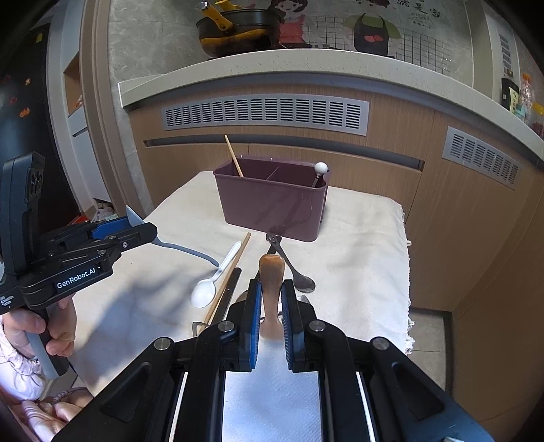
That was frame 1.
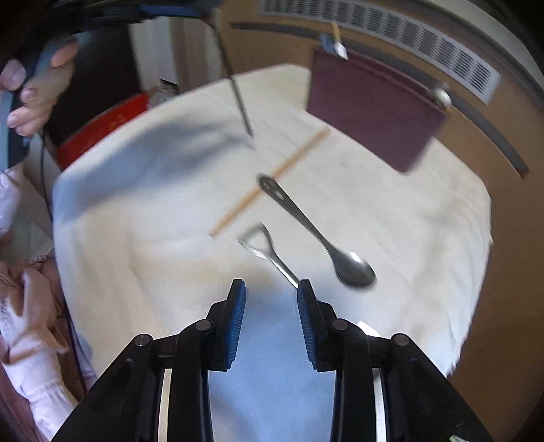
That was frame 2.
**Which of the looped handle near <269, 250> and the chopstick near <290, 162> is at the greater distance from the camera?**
the chopstick

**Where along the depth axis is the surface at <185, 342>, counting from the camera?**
approximately 6.8cm

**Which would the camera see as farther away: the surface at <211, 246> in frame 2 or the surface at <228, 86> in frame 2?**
the surface at <228, 86> in frame 2

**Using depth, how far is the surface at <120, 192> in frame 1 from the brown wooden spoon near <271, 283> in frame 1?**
approximately 80.7cm

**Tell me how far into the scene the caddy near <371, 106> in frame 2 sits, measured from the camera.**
approximately 18.4cm

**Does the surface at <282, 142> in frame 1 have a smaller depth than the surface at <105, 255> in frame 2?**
no

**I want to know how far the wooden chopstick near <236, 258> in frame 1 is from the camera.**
approximately 32.5cm

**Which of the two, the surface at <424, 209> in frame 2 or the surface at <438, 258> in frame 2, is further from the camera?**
the surface at <424, 209> in frame 2

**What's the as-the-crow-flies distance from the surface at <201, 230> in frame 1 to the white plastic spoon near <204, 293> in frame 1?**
approximately 14.4cm

